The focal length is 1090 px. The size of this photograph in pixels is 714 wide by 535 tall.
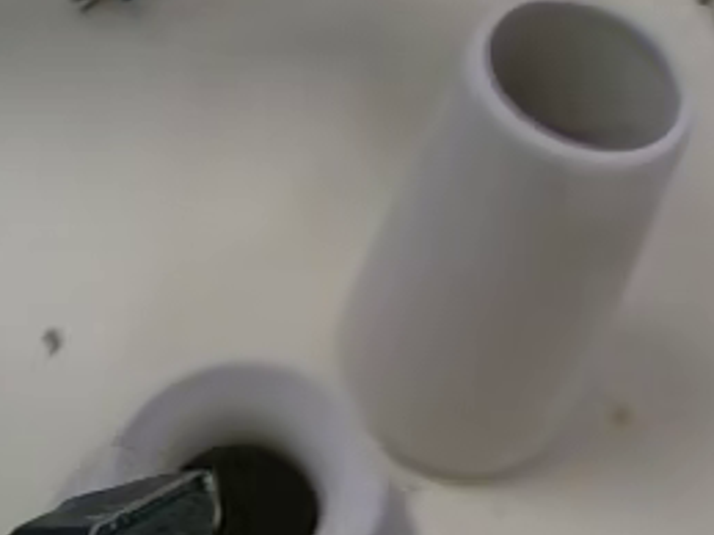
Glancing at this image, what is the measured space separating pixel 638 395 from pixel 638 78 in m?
0.145

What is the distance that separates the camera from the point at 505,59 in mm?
274

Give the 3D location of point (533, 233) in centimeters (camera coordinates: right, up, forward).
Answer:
(4.2, 0.8, 25.8)

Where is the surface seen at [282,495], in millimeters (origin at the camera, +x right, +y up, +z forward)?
(-14, -43, 206)

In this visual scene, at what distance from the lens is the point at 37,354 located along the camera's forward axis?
34.8 centimetres

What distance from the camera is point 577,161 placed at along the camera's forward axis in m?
0.242

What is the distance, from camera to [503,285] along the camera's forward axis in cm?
27.3

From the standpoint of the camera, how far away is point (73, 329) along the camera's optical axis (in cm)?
35.6

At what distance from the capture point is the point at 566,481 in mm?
356

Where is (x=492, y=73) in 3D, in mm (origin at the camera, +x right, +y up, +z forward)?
(34, 47, 273)

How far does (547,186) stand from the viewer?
24.8 cm

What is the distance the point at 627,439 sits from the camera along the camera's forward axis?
0.370 meters

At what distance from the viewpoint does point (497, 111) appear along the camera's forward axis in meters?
0.247

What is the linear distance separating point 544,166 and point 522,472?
0.142 metres

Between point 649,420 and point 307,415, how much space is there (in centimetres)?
20.9
